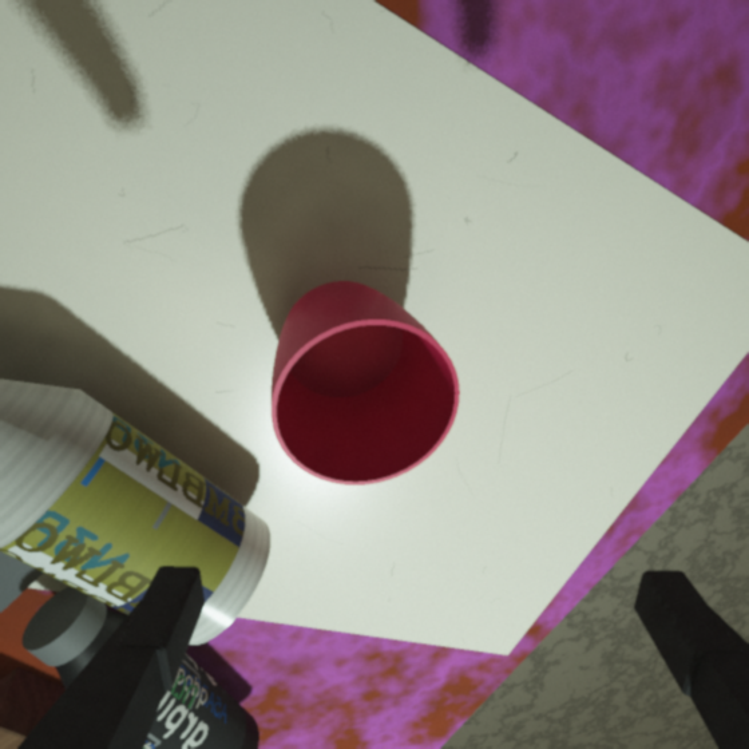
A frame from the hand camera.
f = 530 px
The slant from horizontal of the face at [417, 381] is 83 degrees.
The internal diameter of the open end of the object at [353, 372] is 2.3 in.
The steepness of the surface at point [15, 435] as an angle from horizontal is 54 degrees.
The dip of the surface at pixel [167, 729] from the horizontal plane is 27 degrees.
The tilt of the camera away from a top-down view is 30 degrees.
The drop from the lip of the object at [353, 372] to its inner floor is 2.0 in.
